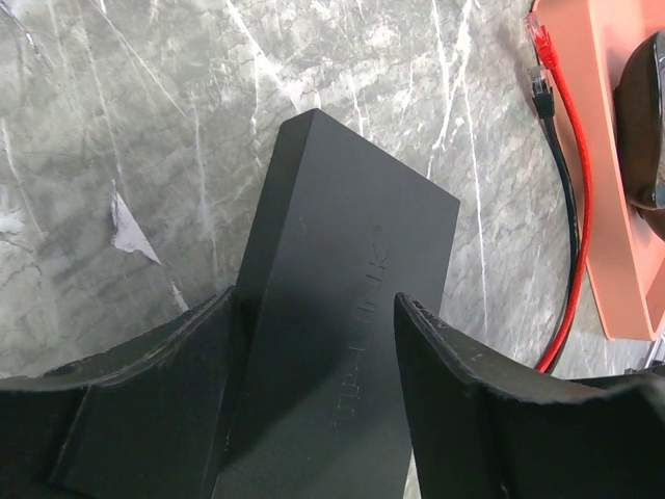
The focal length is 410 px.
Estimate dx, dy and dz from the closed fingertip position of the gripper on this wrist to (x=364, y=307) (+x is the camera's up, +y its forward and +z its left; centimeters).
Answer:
(-0.5, 2.0, -2.0)

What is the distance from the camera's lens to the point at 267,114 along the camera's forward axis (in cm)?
17.1

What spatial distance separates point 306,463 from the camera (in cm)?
15.1

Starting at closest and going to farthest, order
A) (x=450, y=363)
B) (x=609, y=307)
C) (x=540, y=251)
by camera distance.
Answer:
(x=450, y=363) < (x=540, y=251) < (x=609, y=307)

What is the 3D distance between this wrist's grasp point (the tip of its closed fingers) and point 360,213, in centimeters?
4.3

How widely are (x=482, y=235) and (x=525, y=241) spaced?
58 millimetres

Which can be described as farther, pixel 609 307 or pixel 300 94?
pixel 609 307

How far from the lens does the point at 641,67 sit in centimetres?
33.5

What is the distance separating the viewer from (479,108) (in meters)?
0.27

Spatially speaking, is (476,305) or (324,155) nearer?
(324,155)

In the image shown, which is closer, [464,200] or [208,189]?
[208,189]

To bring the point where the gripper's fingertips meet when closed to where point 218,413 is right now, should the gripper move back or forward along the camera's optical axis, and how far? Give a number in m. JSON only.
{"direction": "back", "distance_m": 0.021}

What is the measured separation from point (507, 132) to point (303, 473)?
10.18 inches

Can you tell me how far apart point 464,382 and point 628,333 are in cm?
42.6

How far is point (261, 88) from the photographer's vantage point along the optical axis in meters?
0.17

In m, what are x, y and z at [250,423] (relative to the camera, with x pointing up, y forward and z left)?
(-0.058, 0.137, 0.027)

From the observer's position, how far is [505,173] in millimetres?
289

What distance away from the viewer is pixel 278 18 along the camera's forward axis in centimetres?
17.4

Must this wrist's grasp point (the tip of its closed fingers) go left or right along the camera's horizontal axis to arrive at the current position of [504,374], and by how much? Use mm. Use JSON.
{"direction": "right", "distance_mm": 38}

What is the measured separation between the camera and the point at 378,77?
0.21 meters

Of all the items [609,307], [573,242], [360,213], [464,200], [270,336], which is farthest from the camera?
[609,307]

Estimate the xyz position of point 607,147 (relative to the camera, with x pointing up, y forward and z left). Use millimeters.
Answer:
(83, 318, -218)

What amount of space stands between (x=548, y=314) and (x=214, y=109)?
305 mm

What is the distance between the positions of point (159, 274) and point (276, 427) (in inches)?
2.69

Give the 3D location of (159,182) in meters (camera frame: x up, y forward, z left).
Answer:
(0.025, 0.145, 0.061)

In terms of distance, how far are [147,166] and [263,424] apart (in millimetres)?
98

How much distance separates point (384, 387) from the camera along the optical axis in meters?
0.18
